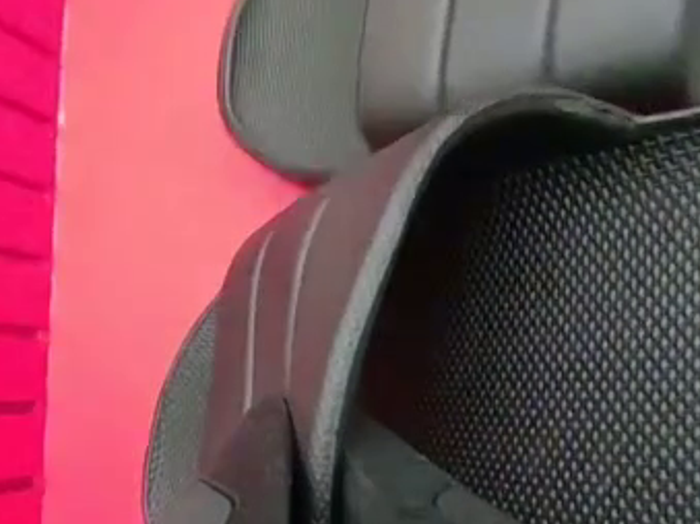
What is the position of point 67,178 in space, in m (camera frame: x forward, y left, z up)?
(0.292, 0.129, 0.039)

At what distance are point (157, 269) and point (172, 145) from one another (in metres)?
0.052

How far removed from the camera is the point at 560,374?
118 mm

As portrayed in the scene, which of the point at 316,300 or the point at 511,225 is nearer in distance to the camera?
the point at 316,300

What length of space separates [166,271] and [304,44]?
101 millimetres

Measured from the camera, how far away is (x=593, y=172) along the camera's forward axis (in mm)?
127

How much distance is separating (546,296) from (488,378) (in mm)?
18

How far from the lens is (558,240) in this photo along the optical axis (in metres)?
0.126

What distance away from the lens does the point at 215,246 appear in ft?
0.843

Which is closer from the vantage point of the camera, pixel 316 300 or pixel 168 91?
pixel 316 300

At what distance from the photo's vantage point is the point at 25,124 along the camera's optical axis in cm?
28.3

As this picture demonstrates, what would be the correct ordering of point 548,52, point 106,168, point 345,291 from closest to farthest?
point 345,291 < point 548,52 < point 106,168

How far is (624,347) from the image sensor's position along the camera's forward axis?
11.4cm

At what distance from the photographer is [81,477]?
26.2 cm

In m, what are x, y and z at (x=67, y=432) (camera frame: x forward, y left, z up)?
(0.269, 0.122, -0.073)

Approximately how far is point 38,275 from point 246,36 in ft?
0.450

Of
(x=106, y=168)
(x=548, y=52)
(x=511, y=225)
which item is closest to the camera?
(x=511, y=225)

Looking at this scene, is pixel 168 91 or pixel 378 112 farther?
pixel 168 91

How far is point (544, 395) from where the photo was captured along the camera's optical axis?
0.388 feet

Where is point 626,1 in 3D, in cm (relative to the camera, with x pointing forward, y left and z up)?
(16.8, -6.1, 5.9)

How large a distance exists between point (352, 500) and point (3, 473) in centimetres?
23.5

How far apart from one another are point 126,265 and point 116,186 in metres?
0.036

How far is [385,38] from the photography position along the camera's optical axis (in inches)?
7.55
